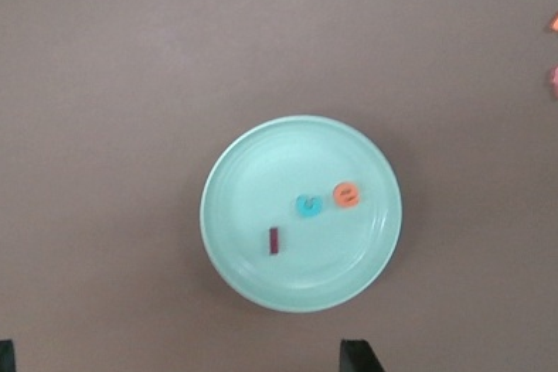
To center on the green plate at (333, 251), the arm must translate right.
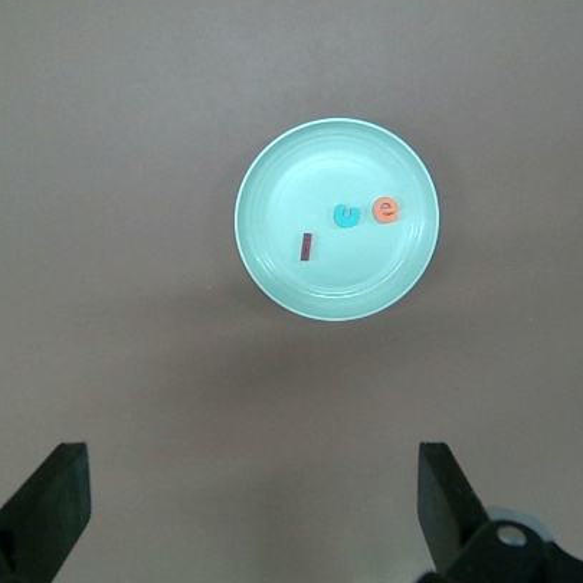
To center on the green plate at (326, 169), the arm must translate right.
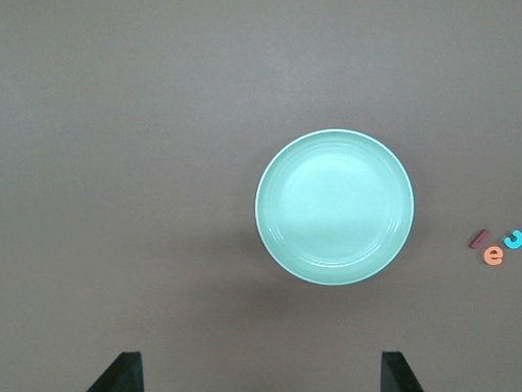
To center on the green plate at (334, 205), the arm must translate right.
